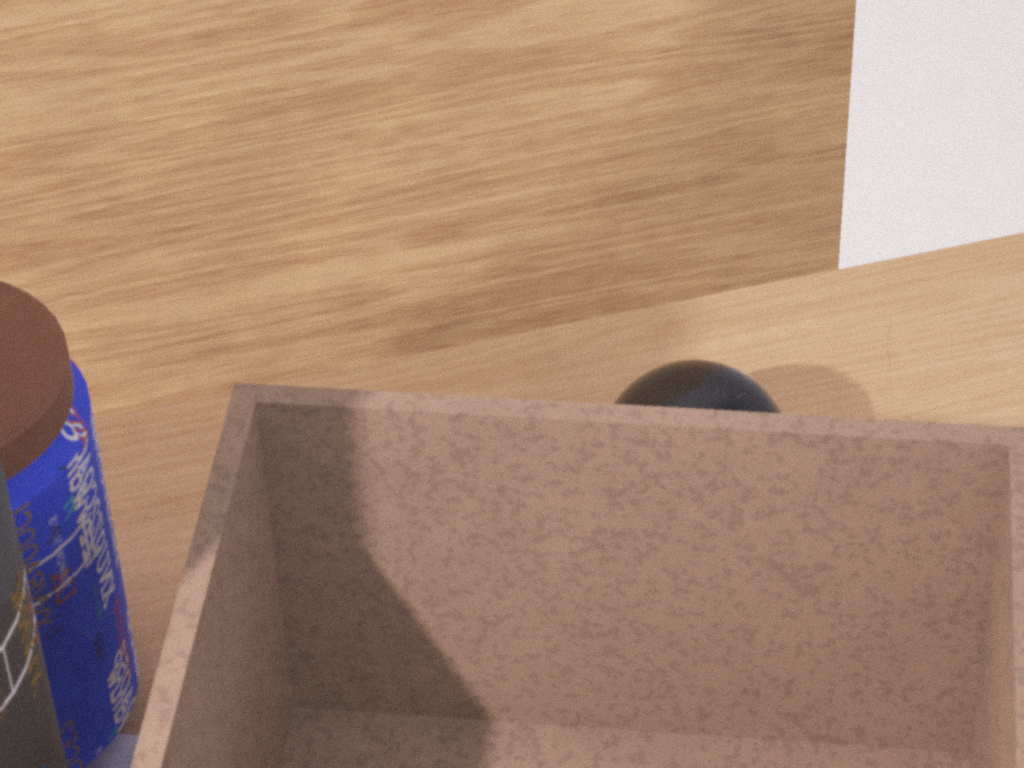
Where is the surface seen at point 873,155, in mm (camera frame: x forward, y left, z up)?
(2200, -282, 179)

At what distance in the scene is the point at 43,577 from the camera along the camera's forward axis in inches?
28.12

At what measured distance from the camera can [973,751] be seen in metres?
0.753

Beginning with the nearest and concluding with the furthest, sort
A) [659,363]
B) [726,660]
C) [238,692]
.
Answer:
1. [238,692]
2. [726,660]
3. [659,363]

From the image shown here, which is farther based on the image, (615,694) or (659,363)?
(659,363)

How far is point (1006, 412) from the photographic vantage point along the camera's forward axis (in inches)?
34.17

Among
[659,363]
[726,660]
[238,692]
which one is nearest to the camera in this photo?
[238,692]

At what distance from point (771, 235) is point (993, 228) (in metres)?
0.900

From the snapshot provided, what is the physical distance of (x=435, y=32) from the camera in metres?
1.144

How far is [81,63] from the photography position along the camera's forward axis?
3.639 ft

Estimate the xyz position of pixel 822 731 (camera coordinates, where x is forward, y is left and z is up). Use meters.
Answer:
(0.767, -0.085, -0.095)

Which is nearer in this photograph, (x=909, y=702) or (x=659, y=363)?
(x=909, y=702)

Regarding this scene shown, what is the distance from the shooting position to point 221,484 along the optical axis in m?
0.684

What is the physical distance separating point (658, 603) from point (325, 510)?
0.091m

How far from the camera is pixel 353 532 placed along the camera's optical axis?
73.4 centimetres

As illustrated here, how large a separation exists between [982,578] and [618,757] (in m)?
0.116

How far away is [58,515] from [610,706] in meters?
0.163

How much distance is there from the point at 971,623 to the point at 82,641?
0.232 meters

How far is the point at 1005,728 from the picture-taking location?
65.1cm

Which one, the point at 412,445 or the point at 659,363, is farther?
the point at 659,363

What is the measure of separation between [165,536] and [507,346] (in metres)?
0.130

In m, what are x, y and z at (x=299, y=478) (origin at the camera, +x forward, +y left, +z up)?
(0.722, 0.055, -0.024)

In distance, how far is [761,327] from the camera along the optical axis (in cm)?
90.0
